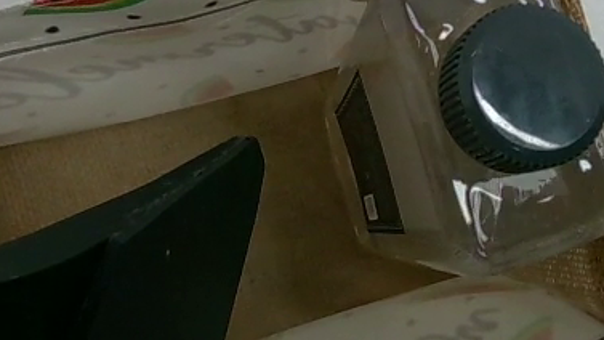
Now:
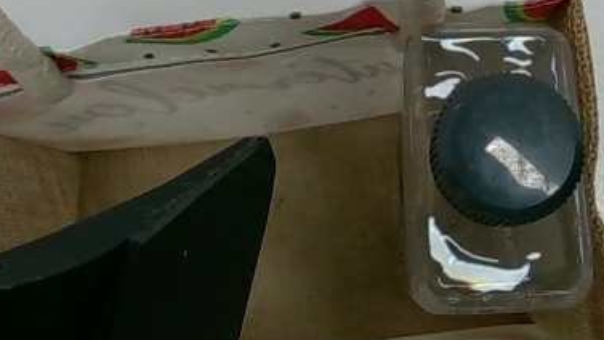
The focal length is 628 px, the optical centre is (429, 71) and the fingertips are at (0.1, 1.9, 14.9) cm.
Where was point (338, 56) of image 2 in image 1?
[275, 13]
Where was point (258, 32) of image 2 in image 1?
out of view
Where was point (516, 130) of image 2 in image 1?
[540, 67]
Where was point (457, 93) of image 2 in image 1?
[470, 33]
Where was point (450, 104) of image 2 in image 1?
[466, 45]
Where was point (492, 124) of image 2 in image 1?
[513, 63]
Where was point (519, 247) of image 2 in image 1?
[540, 193]
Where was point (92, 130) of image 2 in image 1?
out of view
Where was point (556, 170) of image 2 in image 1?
[586, 105]
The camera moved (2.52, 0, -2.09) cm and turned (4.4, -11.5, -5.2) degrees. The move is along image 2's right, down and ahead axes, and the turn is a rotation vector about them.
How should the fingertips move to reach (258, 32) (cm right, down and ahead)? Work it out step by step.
In image 1: out of view, so can't triangulate
Estimated depth ≈ 17.9 cm
Right of the camera = (x − centre x) × depth ÷ focal length = (258 − 429) × 17.9 ÷ 628 = -4.9 cm
Down from the camera = (y − centre y) × depth ÷ focal length = (32 − 71) × 17.9 ÷ 628 = -1.1 cm
From the fingertips = (right, down, depth) − fingertips = (-4.9, -1.1, 17.9) − (0.1, 1.9, 14.9) = (-5.0, -3.0, 3.0) cm
Would the fingertips close on that exact spot? no
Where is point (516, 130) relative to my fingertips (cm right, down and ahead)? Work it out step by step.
In image 1: (540, 67)
Lens distortion: small
Corrected for the turn = (540, 67) rotated by (-4.4, 11.5, 5.2) degrees = (675, 133)
Shift in x = 675 − 516 = 159 px
Pixels from centre = 675 − 429 = 246 px
Depth = (focal length × move right − pixels from centre × move ahead) ÷ shift = (628 × 2.52 − 246 × (-2.09)) ÷ 159 = (1582.56 − (-514.14)) ÷ 159 = 2096.7 ÷ 159 = 13.2 cm
Right of the camera = (x − centre x) × depth ÷ focal length = (516 − 429) × 13.2 ÷ 628 = 1.8 cm
Down from the camera = (y − centre y) × depth ÷ focal length = (130 − 71) × 13.2 ÷ 628 = 1.2 cm
From the fingertips = (right, down, depth) − fingertips = (1.8, 1.2, 13.2) − (0.1, 1.9, 14.9) = (1.7, -0.7, -1.7) cm
Would the fingertips close on that exact spot? maybe
